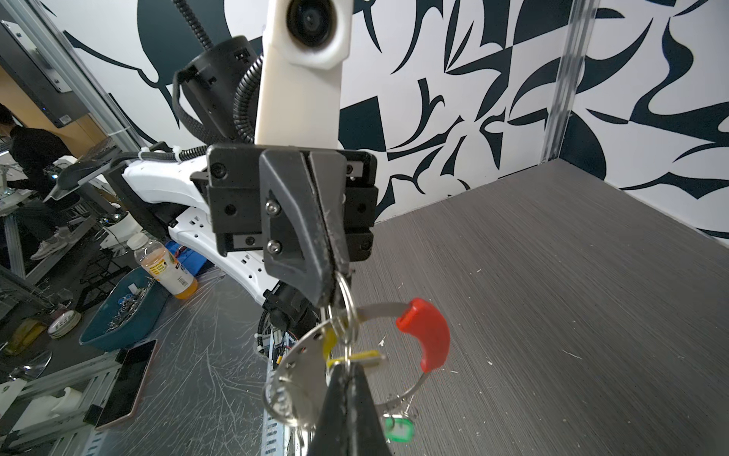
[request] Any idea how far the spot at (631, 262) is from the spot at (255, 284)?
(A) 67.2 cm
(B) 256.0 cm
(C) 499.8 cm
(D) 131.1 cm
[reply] A
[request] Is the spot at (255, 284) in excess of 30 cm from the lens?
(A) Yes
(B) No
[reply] A
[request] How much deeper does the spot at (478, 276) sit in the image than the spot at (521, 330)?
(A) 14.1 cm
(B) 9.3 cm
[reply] B
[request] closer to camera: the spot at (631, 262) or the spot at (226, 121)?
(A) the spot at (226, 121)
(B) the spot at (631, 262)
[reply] A
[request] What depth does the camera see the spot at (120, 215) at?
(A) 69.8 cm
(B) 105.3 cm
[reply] B
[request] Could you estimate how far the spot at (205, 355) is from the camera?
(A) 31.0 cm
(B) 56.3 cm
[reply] B
